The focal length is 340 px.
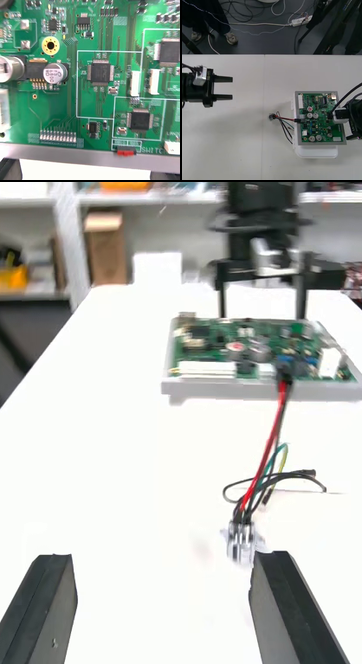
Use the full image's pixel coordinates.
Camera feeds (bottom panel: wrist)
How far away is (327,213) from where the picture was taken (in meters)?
2.514

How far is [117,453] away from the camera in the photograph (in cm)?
46.3

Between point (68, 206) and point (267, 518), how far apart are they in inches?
100.83

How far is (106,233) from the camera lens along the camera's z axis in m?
2.367

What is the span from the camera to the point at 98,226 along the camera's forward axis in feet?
7.430

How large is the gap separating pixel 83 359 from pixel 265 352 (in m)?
0.429

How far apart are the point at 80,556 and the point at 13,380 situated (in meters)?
1.786

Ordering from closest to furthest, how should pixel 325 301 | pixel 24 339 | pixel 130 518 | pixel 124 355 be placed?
pixel 130 518, pixel 124 355, pixel 325 301, pixel 24 339

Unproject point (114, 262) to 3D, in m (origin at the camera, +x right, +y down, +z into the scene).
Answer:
(-0.502, -1.224, 2.508)

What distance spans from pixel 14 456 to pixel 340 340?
692 millimetres

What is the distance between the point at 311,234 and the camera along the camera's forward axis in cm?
260.8

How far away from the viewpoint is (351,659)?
283 millimetres

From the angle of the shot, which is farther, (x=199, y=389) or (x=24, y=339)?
(x=24, y=339)

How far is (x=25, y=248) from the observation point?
262.5 cm

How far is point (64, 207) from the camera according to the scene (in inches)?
87.17

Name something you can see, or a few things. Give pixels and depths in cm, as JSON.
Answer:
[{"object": "table", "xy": [157, 498], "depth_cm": 40.5}, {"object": "board", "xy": [252, 347], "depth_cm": 36.4}]

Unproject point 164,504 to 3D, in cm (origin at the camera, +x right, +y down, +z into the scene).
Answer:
(-2.0, 9.4, 39.9)

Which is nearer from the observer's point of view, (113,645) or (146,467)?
(113,645)
